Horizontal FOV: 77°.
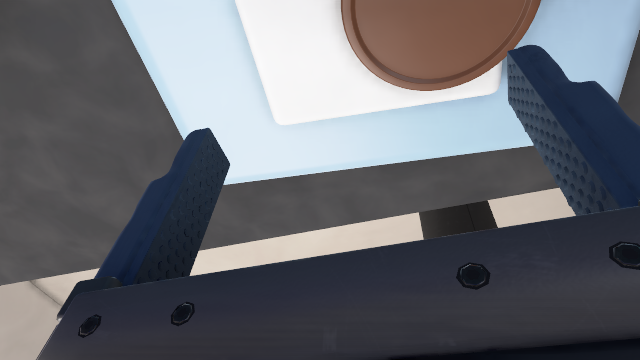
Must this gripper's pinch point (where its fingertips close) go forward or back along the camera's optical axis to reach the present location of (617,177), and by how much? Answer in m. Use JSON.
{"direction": "back", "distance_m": 0.071}

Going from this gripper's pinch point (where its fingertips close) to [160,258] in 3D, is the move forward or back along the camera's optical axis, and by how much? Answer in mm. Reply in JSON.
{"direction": "back", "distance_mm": 36}

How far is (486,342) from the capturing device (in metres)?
0.053

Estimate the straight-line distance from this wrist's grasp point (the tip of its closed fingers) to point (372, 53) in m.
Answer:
0.078

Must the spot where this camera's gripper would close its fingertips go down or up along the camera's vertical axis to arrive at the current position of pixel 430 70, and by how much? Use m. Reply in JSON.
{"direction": "up", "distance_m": 0.035}

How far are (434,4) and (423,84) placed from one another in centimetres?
4.2

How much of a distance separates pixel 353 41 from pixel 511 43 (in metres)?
0.081

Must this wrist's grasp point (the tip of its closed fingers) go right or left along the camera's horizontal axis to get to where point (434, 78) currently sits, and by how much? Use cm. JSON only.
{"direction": "right", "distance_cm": 5.2}

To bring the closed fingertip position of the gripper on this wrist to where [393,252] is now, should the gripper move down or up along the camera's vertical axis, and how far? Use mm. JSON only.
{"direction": "down", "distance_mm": 37}

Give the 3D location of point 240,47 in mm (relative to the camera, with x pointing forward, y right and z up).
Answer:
(239, -47, 79)

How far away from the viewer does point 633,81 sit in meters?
0.275

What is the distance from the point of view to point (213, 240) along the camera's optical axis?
0.411 m

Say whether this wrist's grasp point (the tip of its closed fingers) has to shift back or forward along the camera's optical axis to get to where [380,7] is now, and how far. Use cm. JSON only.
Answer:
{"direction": "forward", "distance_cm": 4.7}

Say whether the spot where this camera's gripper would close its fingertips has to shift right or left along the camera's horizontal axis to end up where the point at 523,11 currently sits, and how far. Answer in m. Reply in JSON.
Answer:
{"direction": "right", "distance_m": 0.088}

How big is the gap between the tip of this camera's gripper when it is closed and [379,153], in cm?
13.6

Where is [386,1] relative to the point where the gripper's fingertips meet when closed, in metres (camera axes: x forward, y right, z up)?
(0.045, 0.021, 0.063)

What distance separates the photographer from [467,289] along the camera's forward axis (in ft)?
0.193

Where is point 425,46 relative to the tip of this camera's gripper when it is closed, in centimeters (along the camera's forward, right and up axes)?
(5.9, 4.4, 4.5)

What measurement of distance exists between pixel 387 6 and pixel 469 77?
0.060 metres

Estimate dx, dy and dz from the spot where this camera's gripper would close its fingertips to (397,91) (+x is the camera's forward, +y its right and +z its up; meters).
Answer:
(0.084, 0.034, 0.027)
